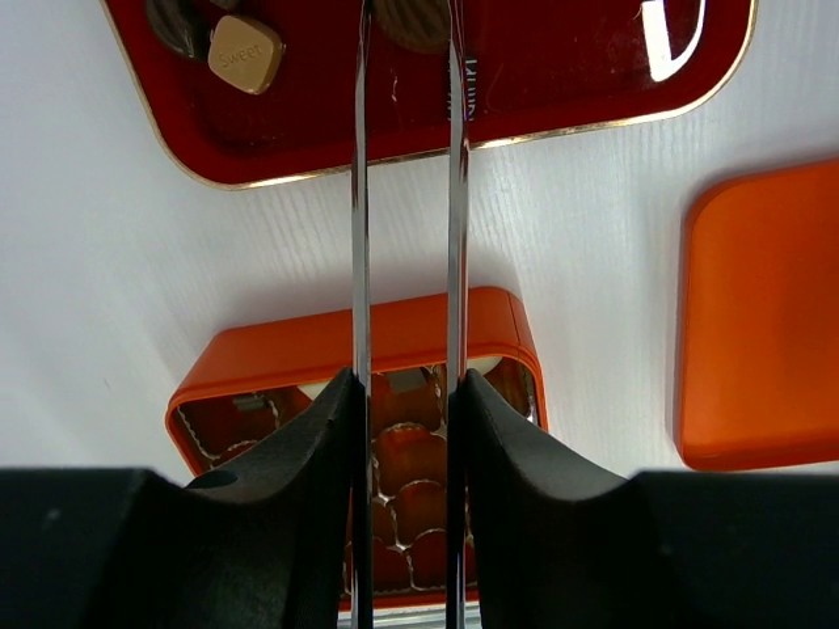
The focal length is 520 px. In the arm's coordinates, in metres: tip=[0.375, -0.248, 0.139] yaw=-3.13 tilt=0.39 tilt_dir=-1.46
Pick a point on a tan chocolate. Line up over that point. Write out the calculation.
Tan chocolate: pixel (245, 54)
Going straight down, the gripper lands at: (421, 239)
Offset right in the picture: about -0.070 m
Offset up in the picture: about 0.084 m
Picture right, in the arm's axes = (cos(yaw), sin(yaw)) = (cos(-3.13), sin(-3.13)) = (-1.000, -0.012)
Picture up, in the arm's axes = (-sin(yaw), cos(yaw)) = (0.012, -1.000)
Move = offset right * picture right + offset up * picture up = -0.070 * (-1.000, -0.012) + 0.084 * (0.012, -1.000) = (0.071, -0.083) m
Goal = tip + move = (0.375, -0.248) + (0.071, -0.083) = (0.446, -0.331) m
Distance to move = sqrt(0.071^2 + (-0.083)^2) = 0.109 m
Already lined up (within 0.02 m)? 0.109 >= 0.02, so no
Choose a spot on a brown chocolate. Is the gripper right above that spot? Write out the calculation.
Brown chocolate: pixel (413, 20)
Going straight down, the gripper lands at: (421, 239)
Offset right in the picture: about -0.003 m
Offset up in the picture: about 0.096 m
Picture right, in the arm's axes = (cos(yaw), sin(yaw)) = (cos(-3.13), sin(-3.13)) = (-1.000, -0.012)
Picture up, in the arm's axes = (-sin(yaw), cos(yaw)) = (0.012, -1.000)
Move = offset right * picture right + offset up * picture up = -0.003 * (-1.000, -0.012) + 0.096 * (0.012, -1.000) = (0.004, -0.096) m
Goal = tip + move = (0.375, -0.248) + (0.004, -0.096) = (0.379, -0.344) m
Distance to move = sqrt(0.004^2 + (-0.096)^2) = 0.096 m
Lined up (within 0.02 m)? 0.096 >= 0.02, so no
